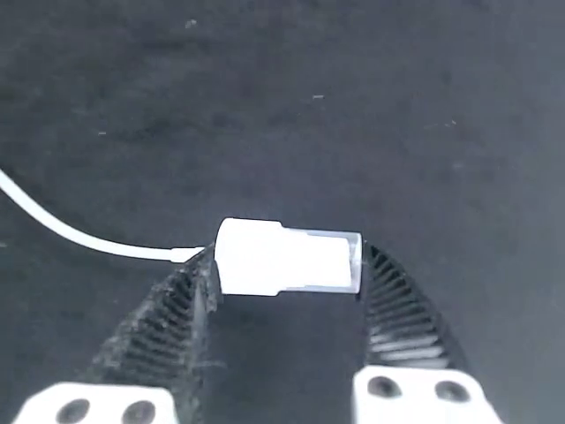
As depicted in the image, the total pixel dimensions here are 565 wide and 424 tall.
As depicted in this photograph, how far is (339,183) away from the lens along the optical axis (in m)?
0.182

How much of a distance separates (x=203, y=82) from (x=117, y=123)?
0.035m

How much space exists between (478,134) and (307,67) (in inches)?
4.20

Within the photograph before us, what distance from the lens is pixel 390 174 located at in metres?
0.193

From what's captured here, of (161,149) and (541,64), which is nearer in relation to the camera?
(161,149)

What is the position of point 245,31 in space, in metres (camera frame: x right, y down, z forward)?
(-0.012, -0.069, 0.158)

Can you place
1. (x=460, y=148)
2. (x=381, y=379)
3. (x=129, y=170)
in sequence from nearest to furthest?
(x=381, y=379) < (x=129, y=170) < (x=460, y=148)

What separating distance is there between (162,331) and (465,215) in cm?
18.4

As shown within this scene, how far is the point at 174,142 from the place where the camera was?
15.4 centimetres

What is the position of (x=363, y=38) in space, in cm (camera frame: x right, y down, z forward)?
(3.8, -7.4, 17.6)

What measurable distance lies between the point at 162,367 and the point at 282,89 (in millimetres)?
117

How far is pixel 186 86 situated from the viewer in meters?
0.153

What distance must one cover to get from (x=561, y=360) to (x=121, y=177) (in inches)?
12.39

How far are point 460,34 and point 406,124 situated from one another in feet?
0.178

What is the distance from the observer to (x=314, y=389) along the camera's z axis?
7.58 inches

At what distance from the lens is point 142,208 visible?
152mm

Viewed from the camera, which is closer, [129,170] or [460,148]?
[129,170]

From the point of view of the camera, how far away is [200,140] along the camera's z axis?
0.519 feet

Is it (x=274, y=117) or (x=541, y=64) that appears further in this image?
(x=541, y=64)

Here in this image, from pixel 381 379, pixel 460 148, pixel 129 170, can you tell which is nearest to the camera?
pixel 381 379

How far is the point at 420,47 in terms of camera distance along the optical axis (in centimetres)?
18.9

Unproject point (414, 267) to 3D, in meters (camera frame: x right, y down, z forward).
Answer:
(0.072, 0.031, 0.210)

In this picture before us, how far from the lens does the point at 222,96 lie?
159 millimetres
